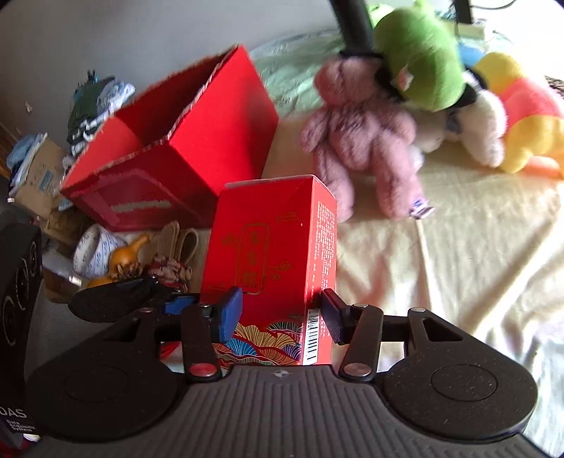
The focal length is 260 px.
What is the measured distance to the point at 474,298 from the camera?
14.8cm

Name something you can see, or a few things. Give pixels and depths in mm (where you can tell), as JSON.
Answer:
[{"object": "green plush", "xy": [419, 53], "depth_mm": 133}, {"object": "pink teddy bear", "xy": [359, 140], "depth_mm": 190}, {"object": "patterned cup", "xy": [92, 250]}, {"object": "open red container", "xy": [169, 151], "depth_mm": 182}, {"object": "pine cone", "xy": [127, 271]}, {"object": "gourd", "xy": [123, 250]}]

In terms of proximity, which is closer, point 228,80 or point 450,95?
point 450,95

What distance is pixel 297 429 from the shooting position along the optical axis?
38mm

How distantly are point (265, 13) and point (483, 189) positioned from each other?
654mm

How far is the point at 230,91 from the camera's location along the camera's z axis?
23.5 cm

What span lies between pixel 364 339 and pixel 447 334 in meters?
0.029

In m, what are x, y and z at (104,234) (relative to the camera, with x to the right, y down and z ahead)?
(-0.244, 0.006, 0.302)

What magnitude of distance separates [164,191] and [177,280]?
87mm

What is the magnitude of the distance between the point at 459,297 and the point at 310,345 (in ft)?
0.394

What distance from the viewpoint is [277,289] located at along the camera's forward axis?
12.3cm

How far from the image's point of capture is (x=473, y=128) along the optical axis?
6.39 inches

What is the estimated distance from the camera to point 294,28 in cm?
53.6

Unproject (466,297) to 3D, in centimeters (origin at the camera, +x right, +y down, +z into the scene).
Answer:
(13.3, 4.9, 15.2)

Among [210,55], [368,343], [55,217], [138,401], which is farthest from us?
[55,217]

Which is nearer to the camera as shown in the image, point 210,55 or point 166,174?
point 166,174

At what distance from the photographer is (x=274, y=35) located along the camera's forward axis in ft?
1.860

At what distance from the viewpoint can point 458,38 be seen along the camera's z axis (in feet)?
0.966
